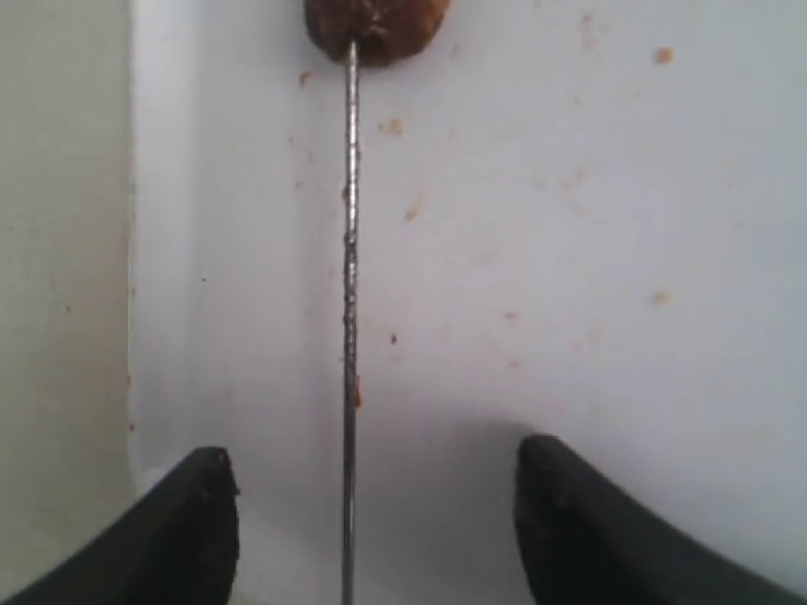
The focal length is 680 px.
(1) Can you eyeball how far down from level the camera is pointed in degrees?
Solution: 54
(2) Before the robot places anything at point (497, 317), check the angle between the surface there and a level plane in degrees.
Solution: 1
